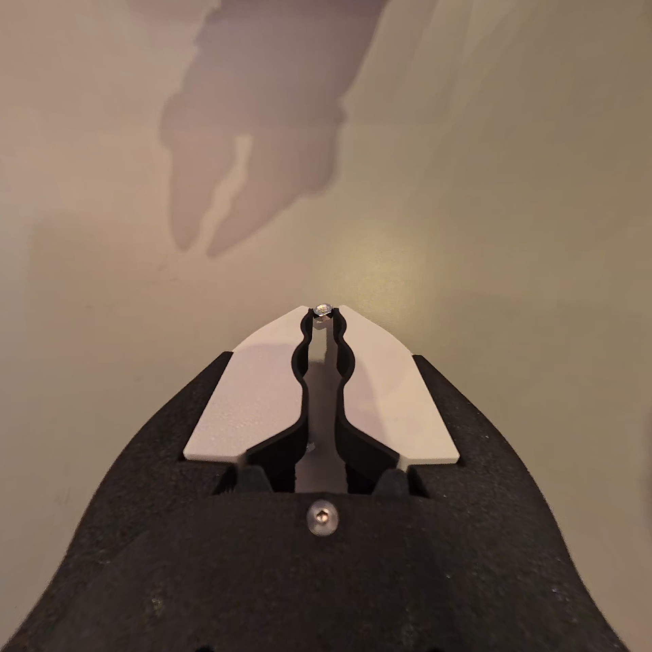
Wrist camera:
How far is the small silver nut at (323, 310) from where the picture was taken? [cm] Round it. 14 cm
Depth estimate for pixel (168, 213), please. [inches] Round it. 7 in
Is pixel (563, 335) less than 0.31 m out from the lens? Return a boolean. true
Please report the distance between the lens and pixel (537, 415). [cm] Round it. 15 cm
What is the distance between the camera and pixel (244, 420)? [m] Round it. 0.07 m
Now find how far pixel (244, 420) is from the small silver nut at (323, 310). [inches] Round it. 3 in
